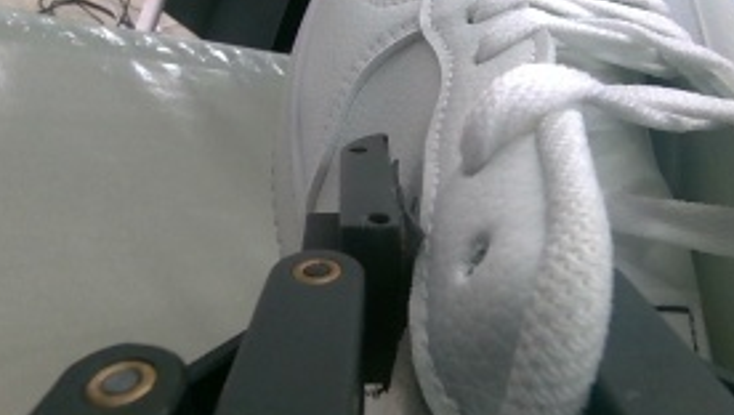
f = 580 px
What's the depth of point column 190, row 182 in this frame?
Depth: 28.0 centimetres.

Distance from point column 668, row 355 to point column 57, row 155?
Approximately 25.1 centimetres.

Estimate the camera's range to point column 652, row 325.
Looks like 6.7 centimetres.

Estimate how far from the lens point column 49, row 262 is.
That's 20.5 centimetres.

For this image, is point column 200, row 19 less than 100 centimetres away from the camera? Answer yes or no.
No.

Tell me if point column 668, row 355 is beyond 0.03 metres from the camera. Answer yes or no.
Yes.

